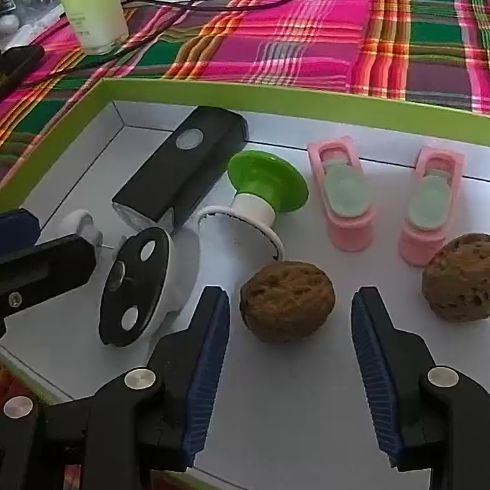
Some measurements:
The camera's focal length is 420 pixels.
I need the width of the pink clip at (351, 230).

Approximately 1.6 cm

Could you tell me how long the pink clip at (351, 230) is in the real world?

Approximately 4.5 cm

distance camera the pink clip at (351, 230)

Approximately 14.4 cm

